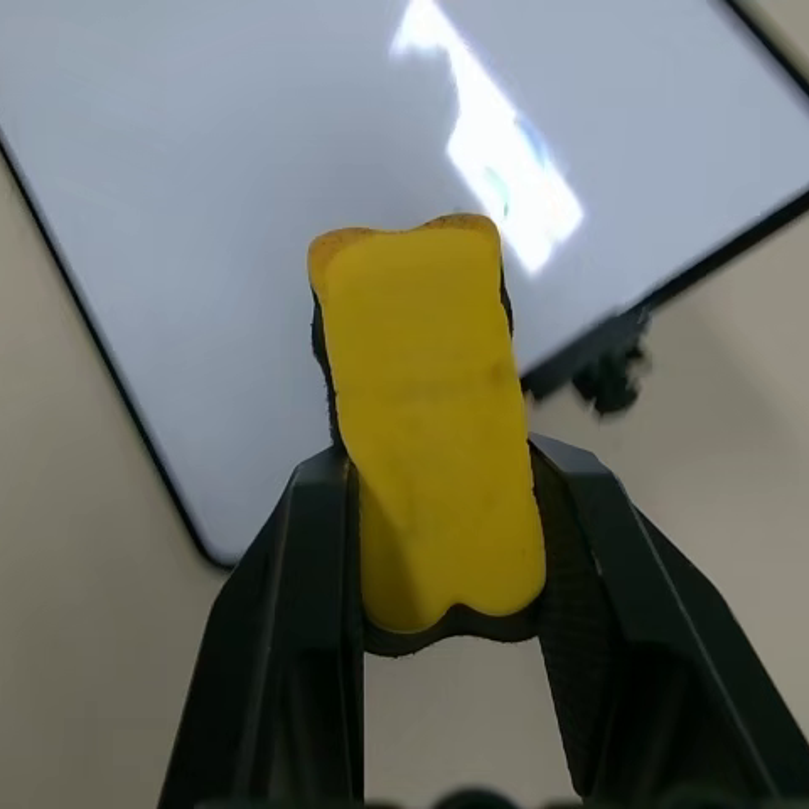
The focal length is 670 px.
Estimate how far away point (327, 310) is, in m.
0.095
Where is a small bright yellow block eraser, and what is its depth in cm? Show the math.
Pixel: (433, 428)
Endpoints: (343, 436), (522, 407)
Size in the image = √((522 - 343)² + (436 - 407)²) = 181 px
Physical size ≈ 2.4 cm
Distance from the camera = focal length × physical size / size in the image = 670 × 2.4 / 181 = 8.9 cm
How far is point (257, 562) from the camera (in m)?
0.071
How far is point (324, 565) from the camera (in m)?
0.067
